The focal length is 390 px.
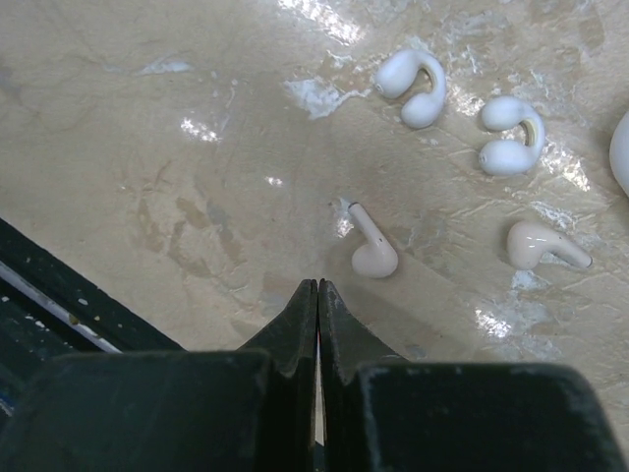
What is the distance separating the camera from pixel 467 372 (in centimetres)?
3.3

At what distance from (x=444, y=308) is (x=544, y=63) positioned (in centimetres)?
9.9

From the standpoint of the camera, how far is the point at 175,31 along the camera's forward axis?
164mm

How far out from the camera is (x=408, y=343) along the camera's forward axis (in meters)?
0.17

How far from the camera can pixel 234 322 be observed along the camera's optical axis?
0.619ft

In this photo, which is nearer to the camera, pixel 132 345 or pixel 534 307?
pixel 534 307

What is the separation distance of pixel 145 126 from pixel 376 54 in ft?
0.35

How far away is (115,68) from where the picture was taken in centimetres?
17.4

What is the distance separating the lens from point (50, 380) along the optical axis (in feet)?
0.11

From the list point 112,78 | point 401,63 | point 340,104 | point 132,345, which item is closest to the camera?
point 401,63

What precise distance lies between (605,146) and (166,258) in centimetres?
19.1

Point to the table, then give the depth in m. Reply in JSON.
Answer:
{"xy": [147, 147], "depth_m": 0.179}

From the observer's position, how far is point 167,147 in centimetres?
17.7

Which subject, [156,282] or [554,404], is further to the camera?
[156,282]

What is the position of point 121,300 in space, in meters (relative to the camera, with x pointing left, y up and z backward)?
(0.106, -0.031, -0.202)

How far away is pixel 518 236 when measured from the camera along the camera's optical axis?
14.8 cm

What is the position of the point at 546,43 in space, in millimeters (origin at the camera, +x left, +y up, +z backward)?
(-79, 69, -134)

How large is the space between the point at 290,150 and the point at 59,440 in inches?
5.71
